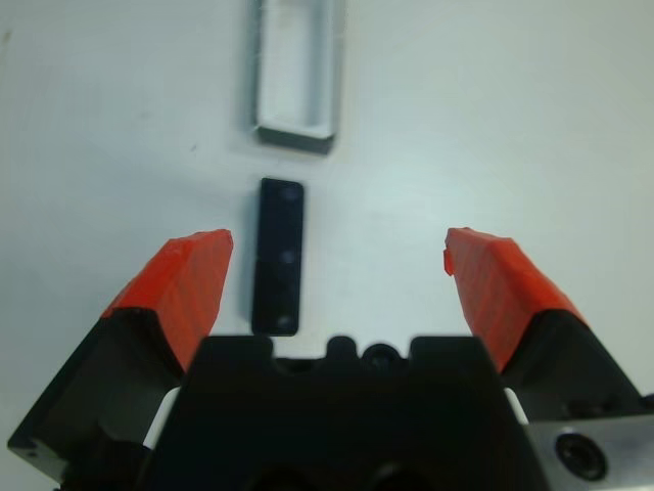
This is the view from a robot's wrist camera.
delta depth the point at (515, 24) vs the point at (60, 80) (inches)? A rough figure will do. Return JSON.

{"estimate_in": 4}

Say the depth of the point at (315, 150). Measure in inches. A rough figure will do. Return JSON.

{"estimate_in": 8}

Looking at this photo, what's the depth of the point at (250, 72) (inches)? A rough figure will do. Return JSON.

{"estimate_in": 7}

